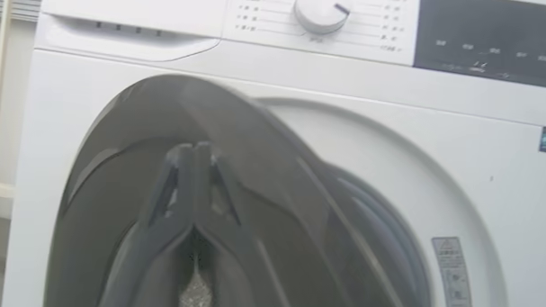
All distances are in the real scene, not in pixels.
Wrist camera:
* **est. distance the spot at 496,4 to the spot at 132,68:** 35 cm.
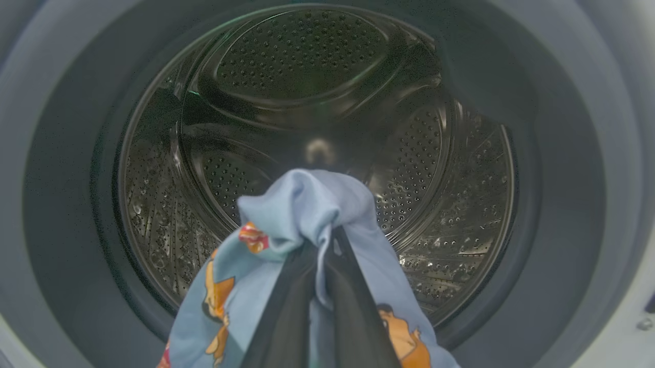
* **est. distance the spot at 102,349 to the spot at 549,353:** 26 cm.
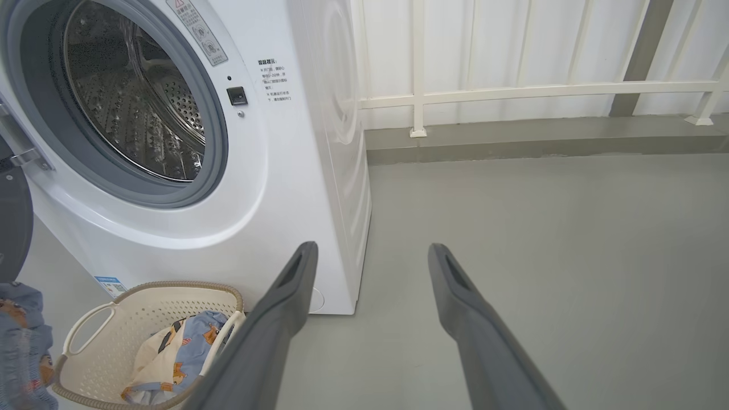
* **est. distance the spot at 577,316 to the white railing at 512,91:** 84 cm.
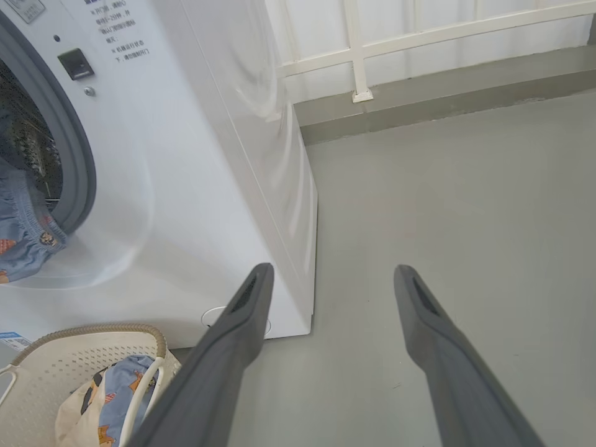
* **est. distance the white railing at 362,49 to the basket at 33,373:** 109 cm.
